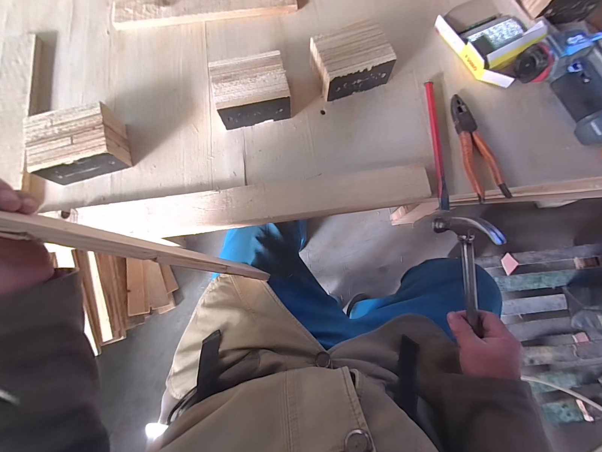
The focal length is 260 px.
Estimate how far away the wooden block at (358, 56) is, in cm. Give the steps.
Edges: (316, 69), (392, 47)
Physical size across the view ≈ 14.0 cm
Apparent size = sqrt((392 - 316)^2 + (69 - 47)^2) = 79 px
Distance = focal length * physical size / apparent size = 260 * 14.0 / 79 = 46.1 cm
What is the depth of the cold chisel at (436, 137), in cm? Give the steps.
Edges: (429, 81), (444, 210)
Physical size across the view ≈ 22.5 cm
Apparent size = sqrt((444 - 429)^2 + (210 - 81)^2) = 130 px
Distance = focal length * physical size / apparent size = 260 * 22.5 / 130 = 45.0 cm
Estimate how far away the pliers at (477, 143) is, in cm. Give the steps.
Edges: (456, 94), (504, 197)
Physical size across the view ≈ 19.5 cm
Apparent size = sqrt((504 - 456)^2 + (197 - 94)^2) = 114 px
Distance = focal length * physical size / apparent size = 260 * 19.5 / 114 = 44.5 cm
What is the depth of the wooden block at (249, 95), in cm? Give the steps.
Edges: (211, 97), (288, 82)
Physical size across the view ≈ 13.4 cm
Apparent size = sqrt((288 - 211)^2 + (97 - 82)^2) = 78 px
Distance = focal length * physical size / apparent size = 260 * 13.4 / 78 = 44.7 cm
